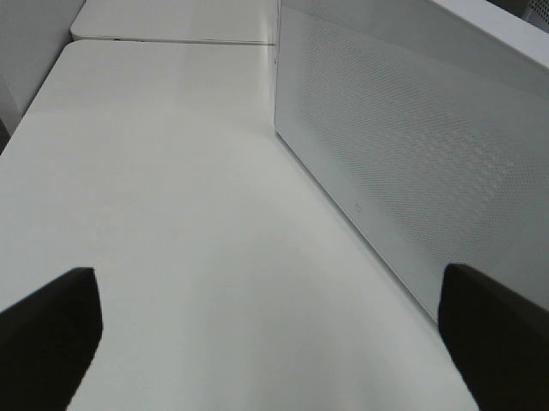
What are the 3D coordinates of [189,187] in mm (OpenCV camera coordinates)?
(-94, 0, 477)

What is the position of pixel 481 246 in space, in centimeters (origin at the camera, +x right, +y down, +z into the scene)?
(14.5, 4.1, 29.7)

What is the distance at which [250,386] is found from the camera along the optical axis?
338 mm

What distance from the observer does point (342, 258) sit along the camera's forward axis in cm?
41.8

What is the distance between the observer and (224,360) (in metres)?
0.35

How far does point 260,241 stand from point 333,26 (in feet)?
0.70

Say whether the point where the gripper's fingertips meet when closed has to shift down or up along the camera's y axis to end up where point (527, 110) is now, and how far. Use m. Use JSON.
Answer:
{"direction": "up", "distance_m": 0.074}

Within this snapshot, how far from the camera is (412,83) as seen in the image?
0.30 metres

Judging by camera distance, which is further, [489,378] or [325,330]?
[325,330]

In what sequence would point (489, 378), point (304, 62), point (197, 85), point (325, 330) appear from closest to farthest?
point (489, 378) < point (325, 330) < point (304, 62) < point (197, 85)

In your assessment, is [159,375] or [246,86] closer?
[159,375]

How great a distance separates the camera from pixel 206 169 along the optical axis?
49.7cm

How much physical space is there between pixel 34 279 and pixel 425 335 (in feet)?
1.17

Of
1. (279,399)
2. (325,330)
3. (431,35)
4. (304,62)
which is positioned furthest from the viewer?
(304,62)

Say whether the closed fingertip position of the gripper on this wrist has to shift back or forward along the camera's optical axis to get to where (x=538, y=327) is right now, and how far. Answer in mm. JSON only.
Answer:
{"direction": "back", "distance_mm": 36}

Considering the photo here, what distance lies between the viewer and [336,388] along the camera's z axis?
0.34 meters

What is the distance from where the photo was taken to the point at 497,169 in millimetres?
265

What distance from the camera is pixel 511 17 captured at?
0.827 feet

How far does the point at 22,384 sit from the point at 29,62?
0.60 m

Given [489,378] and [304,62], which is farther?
[304,62]

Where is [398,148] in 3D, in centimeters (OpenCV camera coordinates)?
(10.1, -3.1, 34.0)

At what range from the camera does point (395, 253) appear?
399 mm

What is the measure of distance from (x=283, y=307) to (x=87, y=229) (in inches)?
8.52

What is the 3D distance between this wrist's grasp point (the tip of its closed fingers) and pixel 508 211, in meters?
0.21

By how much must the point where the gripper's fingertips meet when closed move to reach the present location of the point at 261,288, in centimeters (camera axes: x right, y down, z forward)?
(-1.1, 6.3, 27.4)

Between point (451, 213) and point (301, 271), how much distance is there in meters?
0.15

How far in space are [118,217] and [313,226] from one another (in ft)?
0.67
